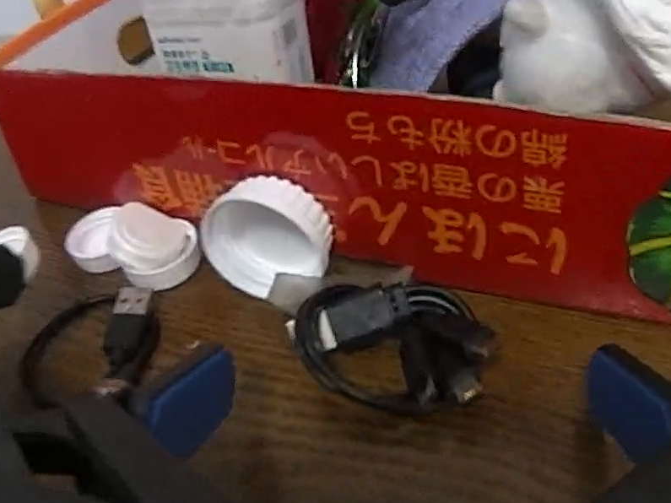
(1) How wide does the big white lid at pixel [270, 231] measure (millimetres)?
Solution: About 41 mm across.
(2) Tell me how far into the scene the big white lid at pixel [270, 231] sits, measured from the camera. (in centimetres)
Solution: It's roughly 19.1 cm from the lens.
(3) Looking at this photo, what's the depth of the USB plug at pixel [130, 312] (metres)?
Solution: I'd say 0.190 m.
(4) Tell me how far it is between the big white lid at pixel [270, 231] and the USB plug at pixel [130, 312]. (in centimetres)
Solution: Just about 5.6 cm.
